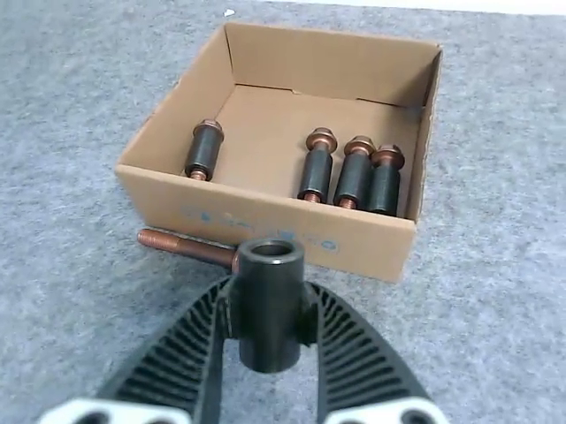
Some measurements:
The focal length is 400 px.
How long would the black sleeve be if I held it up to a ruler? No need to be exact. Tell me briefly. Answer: The estimated length of the black sleeve is 4 cm.
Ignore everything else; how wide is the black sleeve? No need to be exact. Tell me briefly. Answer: The real width of the black sleeve is roughly 2 cm.
